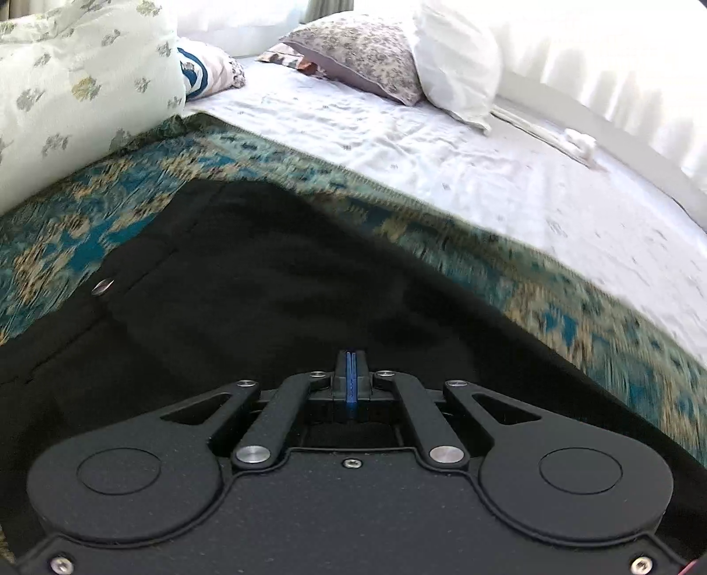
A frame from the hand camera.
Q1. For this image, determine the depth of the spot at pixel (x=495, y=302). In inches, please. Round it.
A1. The spot at pixel (x=495, y=302) is at a depth of 11 in.

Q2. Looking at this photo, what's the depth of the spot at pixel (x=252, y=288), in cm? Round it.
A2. The estimated depth of the spot at pixel (x=252, y=288) from the camera is 23 cm.

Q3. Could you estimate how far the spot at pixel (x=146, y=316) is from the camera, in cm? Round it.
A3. The range from the camera to the spot at pixel (x=146, y=316) is 20 cm.

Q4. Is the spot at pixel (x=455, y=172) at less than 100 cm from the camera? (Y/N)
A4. Y

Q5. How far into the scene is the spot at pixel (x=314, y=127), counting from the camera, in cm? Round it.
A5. Looking through the camera, the spot at pixel (x=314, y=127) is about 51 cm away.

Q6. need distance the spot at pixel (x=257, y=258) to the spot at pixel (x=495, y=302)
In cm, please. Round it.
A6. distance from the spot at pixel (x=257, y=258) to the spot at pixel (x=495, y=302) is roughly 21 cm

